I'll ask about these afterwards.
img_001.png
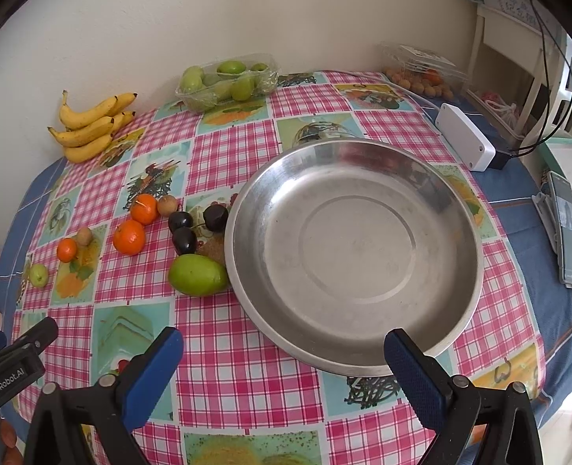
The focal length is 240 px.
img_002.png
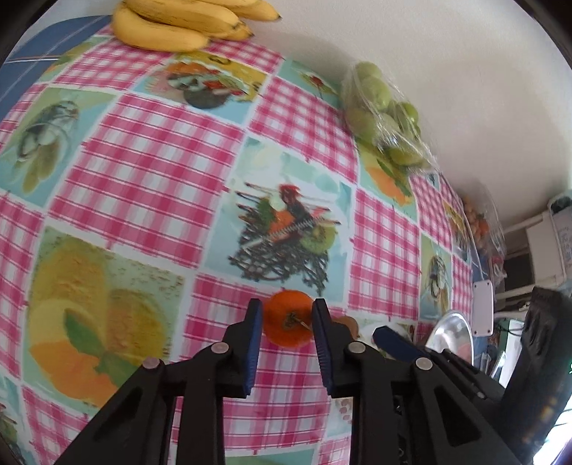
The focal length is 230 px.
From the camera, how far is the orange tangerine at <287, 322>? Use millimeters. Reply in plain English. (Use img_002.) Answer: Approximately 114 mm.
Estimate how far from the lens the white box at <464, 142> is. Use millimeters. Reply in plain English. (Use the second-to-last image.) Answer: 264 mm from the camera.
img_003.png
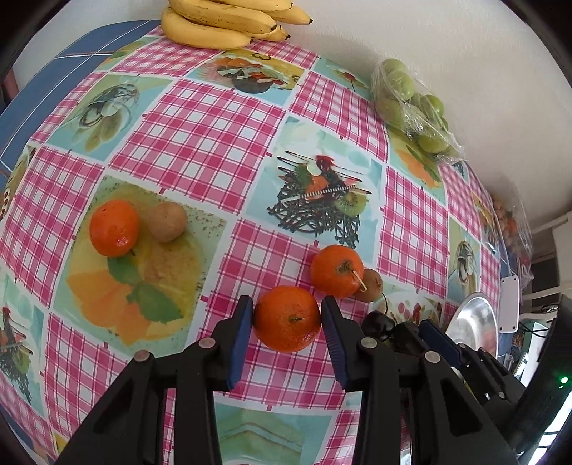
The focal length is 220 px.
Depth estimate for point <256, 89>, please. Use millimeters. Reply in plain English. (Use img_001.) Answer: The depth is 367 mm.
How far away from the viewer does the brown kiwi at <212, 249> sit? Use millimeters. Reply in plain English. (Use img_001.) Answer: Roughly 235 mm.
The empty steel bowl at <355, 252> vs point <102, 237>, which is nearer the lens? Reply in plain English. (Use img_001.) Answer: I'd say the empty steel bowl at <355, 252>.
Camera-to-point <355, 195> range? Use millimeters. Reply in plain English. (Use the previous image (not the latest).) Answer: Around 225 mm.
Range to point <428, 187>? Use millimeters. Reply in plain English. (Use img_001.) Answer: I'd say 227 mm.
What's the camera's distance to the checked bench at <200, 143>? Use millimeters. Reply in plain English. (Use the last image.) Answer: Roughly 158 mm.
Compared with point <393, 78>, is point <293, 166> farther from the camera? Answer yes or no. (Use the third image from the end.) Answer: No.
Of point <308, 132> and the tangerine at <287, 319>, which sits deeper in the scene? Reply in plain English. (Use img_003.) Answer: My answer is point <308, 132>.
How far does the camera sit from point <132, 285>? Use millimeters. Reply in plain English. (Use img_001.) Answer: Somewhere near 221 mm.
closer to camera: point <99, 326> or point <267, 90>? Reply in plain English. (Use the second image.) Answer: Closer: point <99, 326>
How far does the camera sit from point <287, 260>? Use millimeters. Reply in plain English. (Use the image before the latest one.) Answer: I'd say 168 mm.
